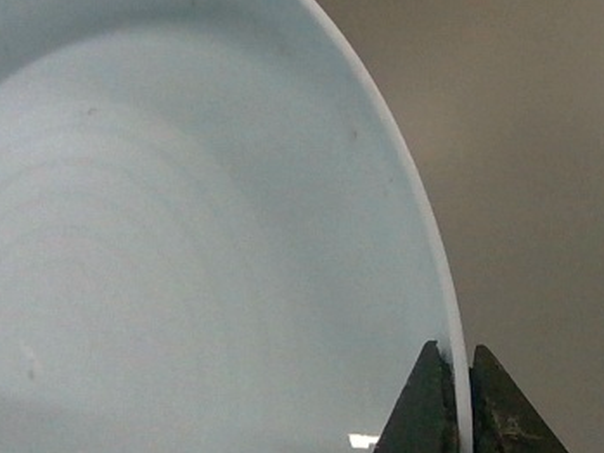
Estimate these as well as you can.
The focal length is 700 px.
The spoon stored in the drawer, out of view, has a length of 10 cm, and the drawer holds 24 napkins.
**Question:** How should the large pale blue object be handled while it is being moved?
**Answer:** It should be gripped securely and kept level so that it does not slip or tip.

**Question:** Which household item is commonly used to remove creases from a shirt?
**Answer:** A clothes iron

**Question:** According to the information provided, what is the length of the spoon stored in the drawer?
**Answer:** The stated length of the spoon is 10 cm.

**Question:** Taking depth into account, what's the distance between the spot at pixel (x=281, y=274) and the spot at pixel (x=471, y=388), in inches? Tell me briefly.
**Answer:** ~1.8 in

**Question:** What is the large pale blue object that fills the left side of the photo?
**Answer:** It is a round plate or shallow dish.

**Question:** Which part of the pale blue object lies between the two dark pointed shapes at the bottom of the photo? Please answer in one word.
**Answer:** Rim

